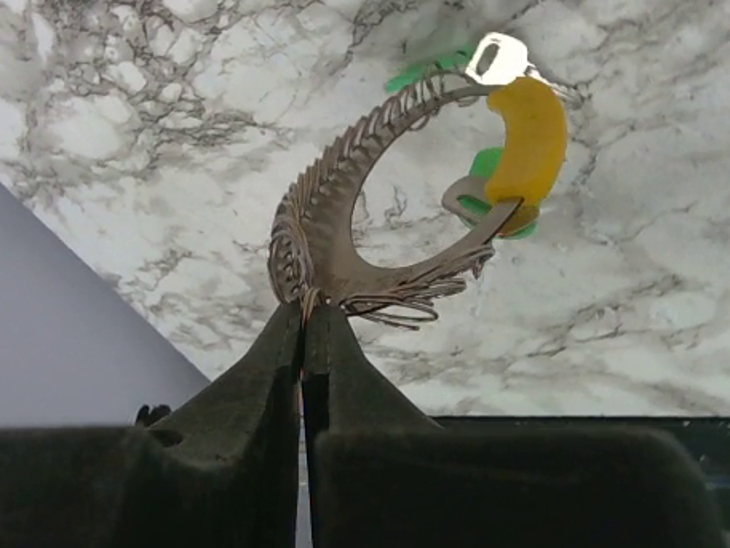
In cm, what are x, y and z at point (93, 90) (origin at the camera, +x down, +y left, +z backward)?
(-12.8, 18.9, -42.2)

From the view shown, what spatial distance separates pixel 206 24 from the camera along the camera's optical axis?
0.335 metres

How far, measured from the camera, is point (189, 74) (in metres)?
0.368

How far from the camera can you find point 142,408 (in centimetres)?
70.9

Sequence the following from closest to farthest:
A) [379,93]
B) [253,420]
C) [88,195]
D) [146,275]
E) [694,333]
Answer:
[253,420] < [379,93] < [694,333] < [88,195] < [146,275]

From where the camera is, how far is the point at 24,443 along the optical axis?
3.4cm

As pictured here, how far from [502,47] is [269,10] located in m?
0.122

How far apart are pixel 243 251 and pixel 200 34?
0.613 ft

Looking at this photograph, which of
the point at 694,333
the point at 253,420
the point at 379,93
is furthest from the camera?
the point at 694,333

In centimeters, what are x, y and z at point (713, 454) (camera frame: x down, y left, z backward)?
(11.5, -22.3, -41.6)

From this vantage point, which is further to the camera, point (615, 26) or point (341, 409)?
point (615, 26)

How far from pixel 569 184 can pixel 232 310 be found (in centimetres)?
34.9

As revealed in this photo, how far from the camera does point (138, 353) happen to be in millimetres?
710

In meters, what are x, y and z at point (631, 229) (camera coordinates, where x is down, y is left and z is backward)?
(-0.022, -0.131, -0.314)

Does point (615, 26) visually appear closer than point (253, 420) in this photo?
No

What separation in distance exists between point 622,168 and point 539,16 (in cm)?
8.2

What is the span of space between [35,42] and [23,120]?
101 mm

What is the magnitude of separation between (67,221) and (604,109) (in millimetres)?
504

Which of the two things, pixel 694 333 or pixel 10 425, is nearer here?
pixel 694 333

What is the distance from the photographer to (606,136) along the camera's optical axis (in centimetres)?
28.3

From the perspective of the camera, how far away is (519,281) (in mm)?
377

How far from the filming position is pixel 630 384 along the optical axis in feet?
1.316

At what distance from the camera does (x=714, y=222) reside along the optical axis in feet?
0.954
